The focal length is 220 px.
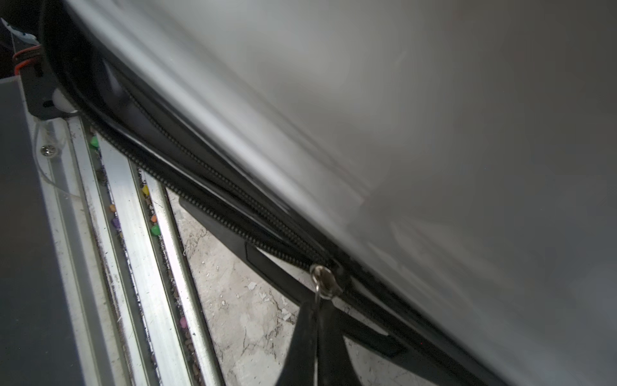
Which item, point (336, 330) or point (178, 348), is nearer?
point (336, 330)

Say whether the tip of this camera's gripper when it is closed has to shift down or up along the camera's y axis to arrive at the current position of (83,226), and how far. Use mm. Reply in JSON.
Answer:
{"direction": "up", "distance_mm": 21}

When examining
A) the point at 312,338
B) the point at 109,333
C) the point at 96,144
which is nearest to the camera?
the point at 312,338

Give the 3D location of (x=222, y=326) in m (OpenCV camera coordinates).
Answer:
(-0.080, 0.116, 0.200)

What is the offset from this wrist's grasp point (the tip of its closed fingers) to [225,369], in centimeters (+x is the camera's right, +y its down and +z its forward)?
(-7.5, 9.7, 9.8)

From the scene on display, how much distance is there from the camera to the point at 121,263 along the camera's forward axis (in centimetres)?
19.7

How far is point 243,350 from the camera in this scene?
7.80 inches

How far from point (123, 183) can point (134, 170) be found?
1.5 cm

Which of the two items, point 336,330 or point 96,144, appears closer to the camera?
point 336,330

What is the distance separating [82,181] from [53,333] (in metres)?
0.12

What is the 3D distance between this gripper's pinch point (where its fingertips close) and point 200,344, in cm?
15.8

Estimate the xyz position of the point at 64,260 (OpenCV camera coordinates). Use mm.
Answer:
(-214, 56, 189)

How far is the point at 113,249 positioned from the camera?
0.651ft

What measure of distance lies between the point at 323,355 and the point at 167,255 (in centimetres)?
19.6

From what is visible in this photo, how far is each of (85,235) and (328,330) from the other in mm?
242

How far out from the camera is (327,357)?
6.6 cm

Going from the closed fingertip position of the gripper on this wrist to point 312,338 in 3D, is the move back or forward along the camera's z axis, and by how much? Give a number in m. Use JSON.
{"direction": "back", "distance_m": 0.021}

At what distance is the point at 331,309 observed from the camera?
87 mm

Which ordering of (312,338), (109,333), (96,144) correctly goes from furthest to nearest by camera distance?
(96,144)
(109,333)
(312,338)

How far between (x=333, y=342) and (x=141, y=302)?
20.5cm

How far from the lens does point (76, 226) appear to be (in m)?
0.20

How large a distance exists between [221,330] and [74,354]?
0.374 ft

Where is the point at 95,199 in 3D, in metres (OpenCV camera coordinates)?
(-0.202, 0.007, 0.204)

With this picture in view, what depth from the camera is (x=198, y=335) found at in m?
0.19

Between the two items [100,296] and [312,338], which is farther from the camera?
[100,296]

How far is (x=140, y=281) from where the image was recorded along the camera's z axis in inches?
7.72

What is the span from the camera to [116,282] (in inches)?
7.61
